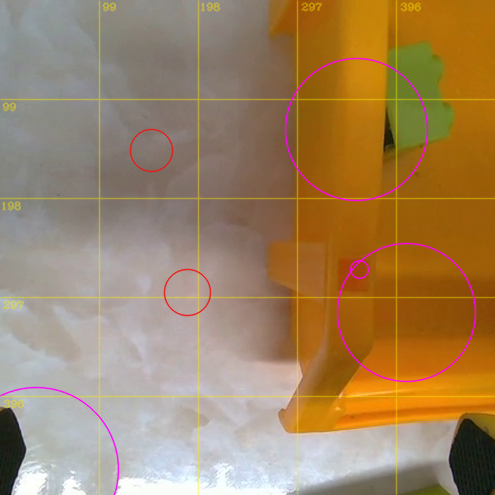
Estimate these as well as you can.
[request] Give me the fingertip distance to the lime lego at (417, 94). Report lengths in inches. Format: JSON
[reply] {"value_in": 4.7}
